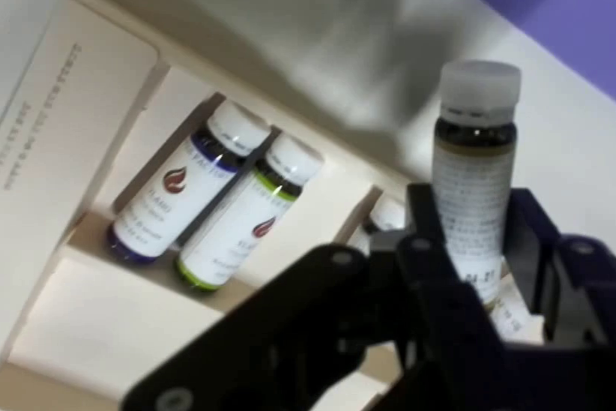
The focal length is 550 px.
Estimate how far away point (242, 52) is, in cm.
22.3
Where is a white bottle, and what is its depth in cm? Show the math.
Location: (476, 103)
Edge pixels: (433, 180), (510, 185)
Apparent span = √((510 - 433)² + (185 - 180)²) = 77 px
Physical span ≈ 2.3 cm
Depth = focal length · physical span / apparent span = 550 · 2.3 / 77 = 16.4 cm
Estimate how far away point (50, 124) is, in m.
0.194
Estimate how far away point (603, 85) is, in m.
0.253
